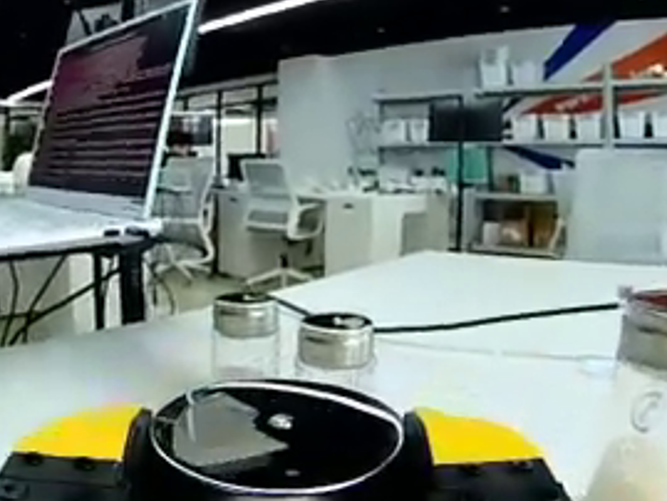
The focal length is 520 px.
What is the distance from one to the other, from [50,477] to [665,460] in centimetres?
22.1

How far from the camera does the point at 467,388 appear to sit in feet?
1.36

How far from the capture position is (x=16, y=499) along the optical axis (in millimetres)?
65

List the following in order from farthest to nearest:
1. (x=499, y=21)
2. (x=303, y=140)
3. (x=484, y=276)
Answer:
(x=303, y=140) → (x=499, y=21) → (x=484, y=276)

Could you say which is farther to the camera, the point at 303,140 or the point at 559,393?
the point at 303,140

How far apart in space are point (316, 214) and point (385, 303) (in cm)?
318.0

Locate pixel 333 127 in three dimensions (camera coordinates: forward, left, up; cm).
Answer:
(540.3, -0.7, 129.2)

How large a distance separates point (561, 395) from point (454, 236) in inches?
158.86

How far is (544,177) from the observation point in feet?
15.54

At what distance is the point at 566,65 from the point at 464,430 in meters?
5.33

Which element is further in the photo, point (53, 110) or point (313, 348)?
point (53, 110)

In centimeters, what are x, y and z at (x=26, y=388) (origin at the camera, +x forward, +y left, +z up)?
(35.6, 24.0, -11.9)

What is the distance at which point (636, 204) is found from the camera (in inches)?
47.38

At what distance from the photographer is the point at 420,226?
13.059 feet

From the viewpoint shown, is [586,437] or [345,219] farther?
[345,219]

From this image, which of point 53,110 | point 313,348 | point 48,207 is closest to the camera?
point 313,348

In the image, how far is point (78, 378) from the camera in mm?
395

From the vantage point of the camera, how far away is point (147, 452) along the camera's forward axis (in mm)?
94

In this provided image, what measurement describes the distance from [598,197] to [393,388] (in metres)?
1.10

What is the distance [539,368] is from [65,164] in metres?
0.60

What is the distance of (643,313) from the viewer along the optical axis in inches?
7.21

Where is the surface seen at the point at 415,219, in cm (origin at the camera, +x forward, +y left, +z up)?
(392.5, -62.1, 22.7)

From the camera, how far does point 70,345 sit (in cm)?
46.5
